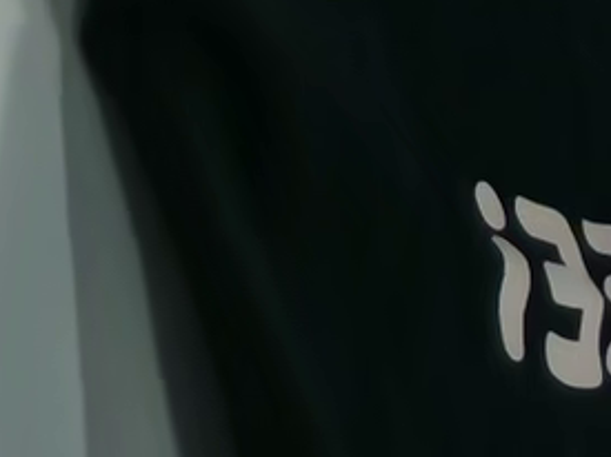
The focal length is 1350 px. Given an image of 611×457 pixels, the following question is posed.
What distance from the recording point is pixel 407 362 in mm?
282

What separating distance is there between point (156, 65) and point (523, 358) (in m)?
0.131

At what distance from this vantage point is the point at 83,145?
0.232 meters

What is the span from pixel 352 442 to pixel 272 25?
8.1cm

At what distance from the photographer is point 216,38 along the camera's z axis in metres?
0.252

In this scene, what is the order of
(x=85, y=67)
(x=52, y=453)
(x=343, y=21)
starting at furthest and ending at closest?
(x=343, y=21)
(x=85, y=67)
(x=52, y=453)

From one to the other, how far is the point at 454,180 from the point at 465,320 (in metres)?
0.041

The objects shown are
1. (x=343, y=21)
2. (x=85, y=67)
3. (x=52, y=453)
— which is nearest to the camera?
(x=52, y=453)

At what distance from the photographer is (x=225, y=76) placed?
0.254 meters

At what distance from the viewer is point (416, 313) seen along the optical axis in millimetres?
291

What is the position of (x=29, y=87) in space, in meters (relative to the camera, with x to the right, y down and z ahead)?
(-0.046, -0.024, 0.226)

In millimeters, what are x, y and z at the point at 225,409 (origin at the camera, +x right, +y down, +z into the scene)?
(-14, 32, 235)

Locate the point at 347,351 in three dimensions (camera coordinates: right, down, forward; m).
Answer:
(0.008, 0.024, 0.265)

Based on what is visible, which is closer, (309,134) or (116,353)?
(116,353)

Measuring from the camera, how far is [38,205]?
21.7 centimetres

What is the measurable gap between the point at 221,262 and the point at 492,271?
0.113m

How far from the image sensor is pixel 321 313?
26.0 centimetres

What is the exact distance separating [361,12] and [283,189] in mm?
81

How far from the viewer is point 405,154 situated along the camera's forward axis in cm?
31.4

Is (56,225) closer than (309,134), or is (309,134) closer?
(56,225)

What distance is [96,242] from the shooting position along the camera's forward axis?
0.740 ft

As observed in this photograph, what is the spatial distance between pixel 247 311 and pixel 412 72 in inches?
4.79

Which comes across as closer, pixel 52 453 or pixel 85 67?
pixel 52 453
